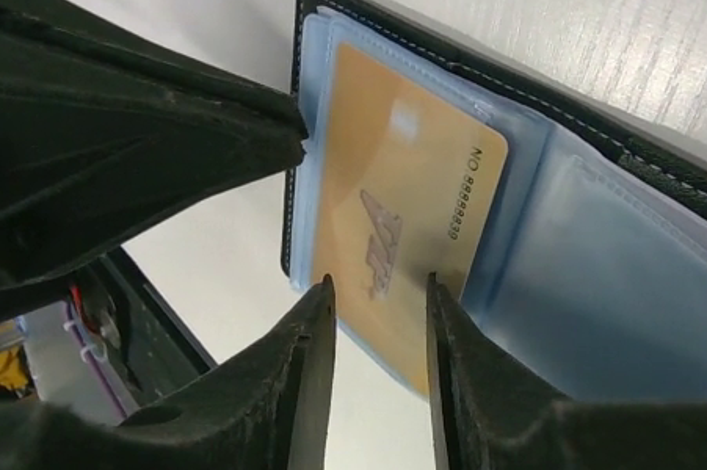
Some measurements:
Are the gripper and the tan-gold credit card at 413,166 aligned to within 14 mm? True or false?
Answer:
False.
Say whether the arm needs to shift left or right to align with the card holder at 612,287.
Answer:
Right.
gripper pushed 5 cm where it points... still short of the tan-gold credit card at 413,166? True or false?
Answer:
False.
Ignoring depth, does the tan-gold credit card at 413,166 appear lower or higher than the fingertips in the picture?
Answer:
Higher.
